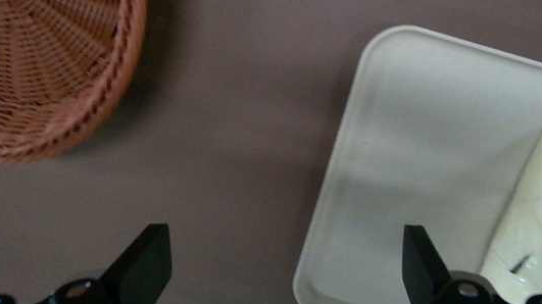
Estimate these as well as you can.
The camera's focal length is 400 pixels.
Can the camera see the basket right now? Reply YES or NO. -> YES
